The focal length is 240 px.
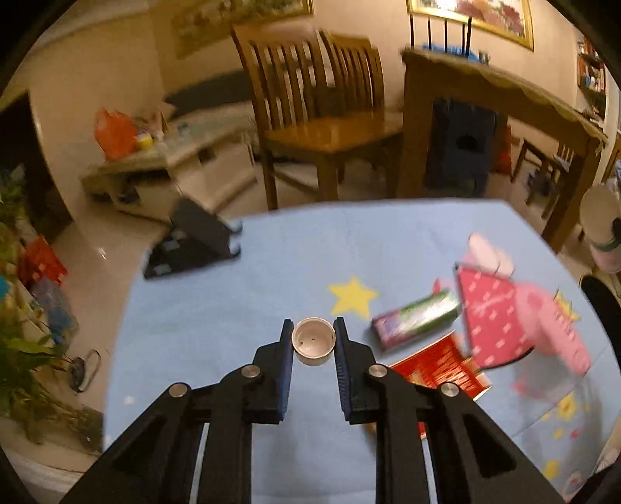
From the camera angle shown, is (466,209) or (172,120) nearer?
(466,209)

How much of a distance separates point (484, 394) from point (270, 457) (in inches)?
7.14

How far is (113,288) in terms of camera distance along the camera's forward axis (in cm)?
90.5

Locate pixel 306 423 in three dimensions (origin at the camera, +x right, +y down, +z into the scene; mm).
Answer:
(-3, 117, 151)

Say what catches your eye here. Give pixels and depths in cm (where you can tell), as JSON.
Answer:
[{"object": "blue table", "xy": [233, 302], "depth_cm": 23.5}, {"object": "small silver cap", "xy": [313, 341], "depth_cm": 11.2}, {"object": "yellow star", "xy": [352, 297], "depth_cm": 23.0}, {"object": "flat red packet", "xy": [443, 366], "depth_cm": 15.7}, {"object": "black stand", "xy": [198, 240]}]

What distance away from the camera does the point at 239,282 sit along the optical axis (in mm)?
254

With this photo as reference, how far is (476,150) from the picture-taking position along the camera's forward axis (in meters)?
1.05

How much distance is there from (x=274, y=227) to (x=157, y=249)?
17.4 centimetres

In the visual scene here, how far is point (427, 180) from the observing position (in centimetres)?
130.3

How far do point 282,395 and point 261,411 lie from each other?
0.01 meters

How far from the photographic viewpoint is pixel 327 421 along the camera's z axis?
15.1 centimetres

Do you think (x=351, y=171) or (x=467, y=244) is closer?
(x=467, y=244)

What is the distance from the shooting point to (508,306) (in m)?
0.19

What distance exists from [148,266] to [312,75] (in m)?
1.09

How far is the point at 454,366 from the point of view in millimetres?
155

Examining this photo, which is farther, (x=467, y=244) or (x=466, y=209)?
(x=466, y=209)

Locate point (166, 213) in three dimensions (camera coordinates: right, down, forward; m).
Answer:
(-0.806, -0.300, 1.123)

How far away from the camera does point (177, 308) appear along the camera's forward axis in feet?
0.77
